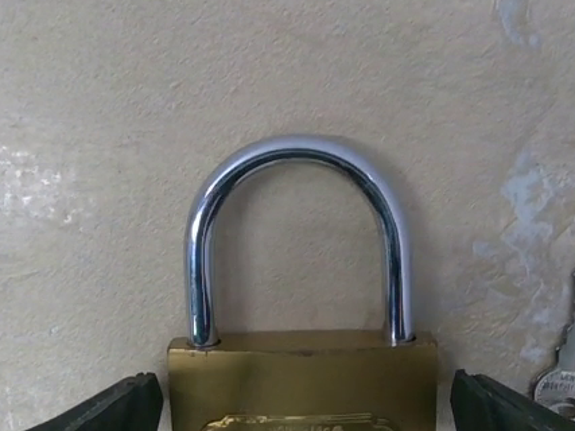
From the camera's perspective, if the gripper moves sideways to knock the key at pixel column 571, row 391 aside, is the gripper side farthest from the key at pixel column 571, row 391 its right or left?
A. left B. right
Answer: A.
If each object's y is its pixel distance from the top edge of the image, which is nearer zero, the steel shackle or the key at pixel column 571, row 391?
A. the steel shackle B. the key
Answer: A.
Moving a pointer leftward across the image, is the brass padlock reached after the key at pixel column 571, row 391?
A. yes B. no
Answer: A.
